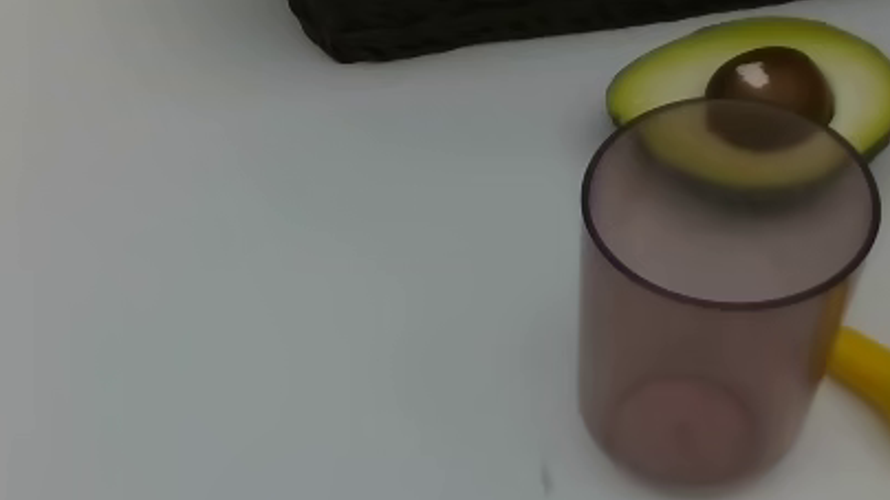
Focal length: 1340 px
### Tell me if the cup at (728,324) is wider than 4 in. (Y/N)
N

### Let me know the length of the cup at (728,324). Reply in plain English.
At its longest, the cup at (728,324) measures roughly 10.4 cm.

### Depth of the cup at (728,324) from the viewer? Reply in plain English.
The cup at (728,324) lies at roughly 30.2 cm from the camera.

